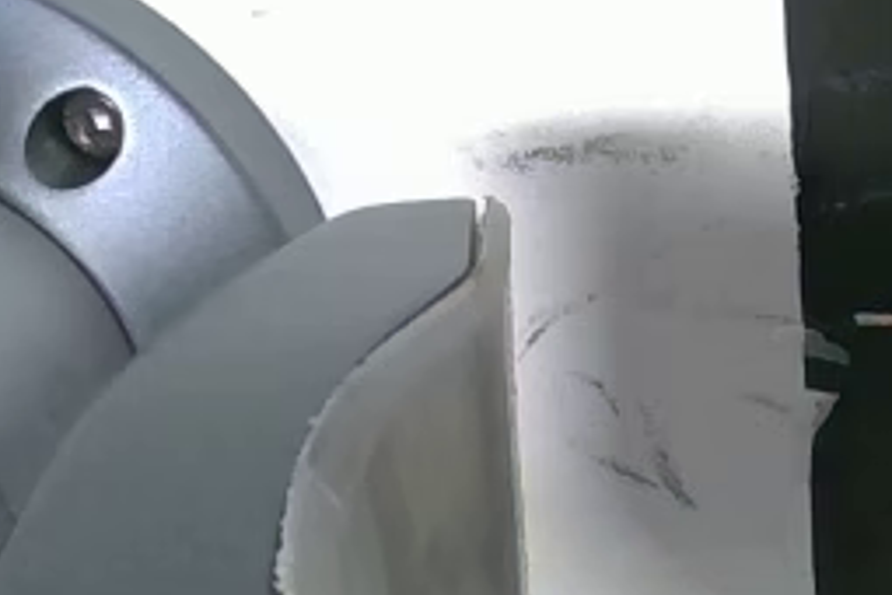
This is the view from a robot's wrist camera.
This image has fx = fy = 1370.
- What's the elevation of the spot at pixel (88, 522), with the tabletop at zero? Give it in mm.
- approx. 102 mm
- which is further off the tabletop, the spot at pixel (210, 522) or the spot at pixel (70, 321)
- the spot at pixel (210, 522)
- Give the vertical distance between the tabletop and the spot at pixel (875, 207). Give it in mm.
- approx. 0 mm
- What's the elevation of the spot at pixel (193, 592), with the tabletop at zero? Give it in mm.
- approx. 106 mm
